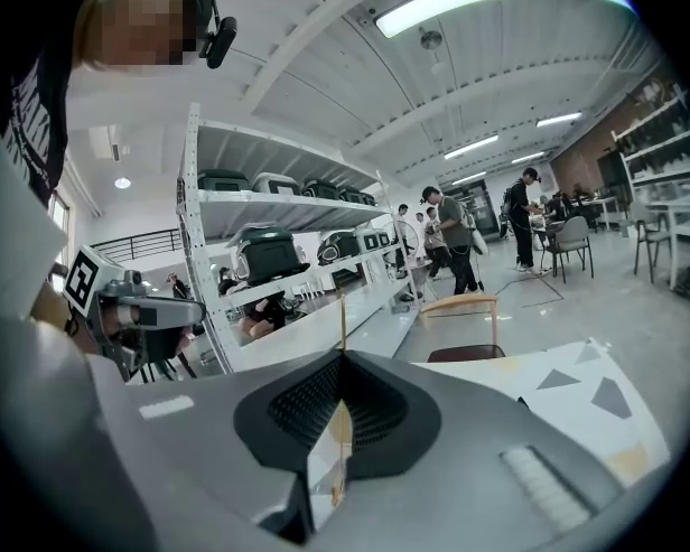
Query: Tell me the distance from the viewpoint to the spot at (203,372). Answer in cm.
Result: 154.4 cm.
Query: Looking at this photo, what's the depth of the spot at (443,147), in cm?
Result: 286.6 cm.
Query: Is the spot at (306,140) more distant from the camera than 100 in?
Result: No.
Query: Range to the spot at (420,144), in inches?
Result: 107.3 in.
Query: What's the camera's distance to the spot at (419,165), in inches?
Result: 140.0 in.
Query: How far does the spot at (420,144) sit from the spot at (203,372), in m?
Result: 5.151 m.
